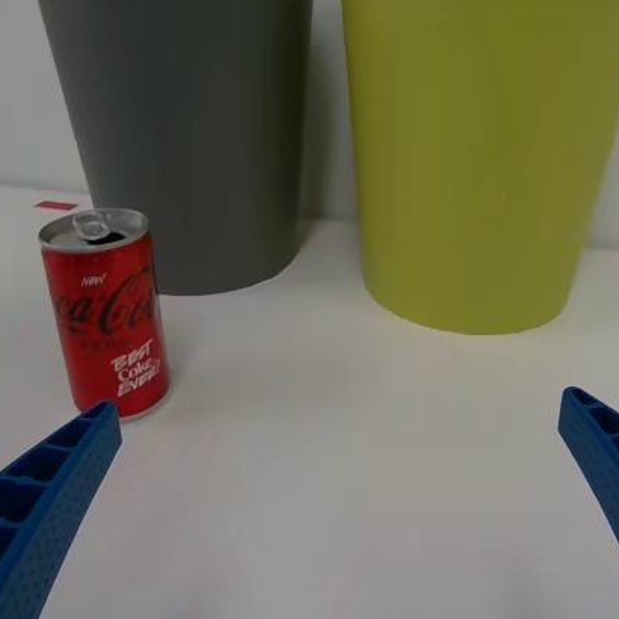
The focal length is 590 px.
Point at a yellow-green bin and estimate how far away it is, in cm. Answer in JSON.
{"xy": [494, 133], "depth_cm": 33.2}
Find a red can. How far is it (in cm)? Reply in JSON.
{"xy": [107, 310], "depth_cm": 28.5}
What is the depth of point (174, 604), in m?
0.22
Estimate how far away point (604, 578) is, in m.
0.23
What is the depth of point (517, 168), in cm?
34.2
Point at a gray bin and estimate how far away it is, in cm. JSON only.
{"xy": [178, 118], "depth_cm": 38.1}
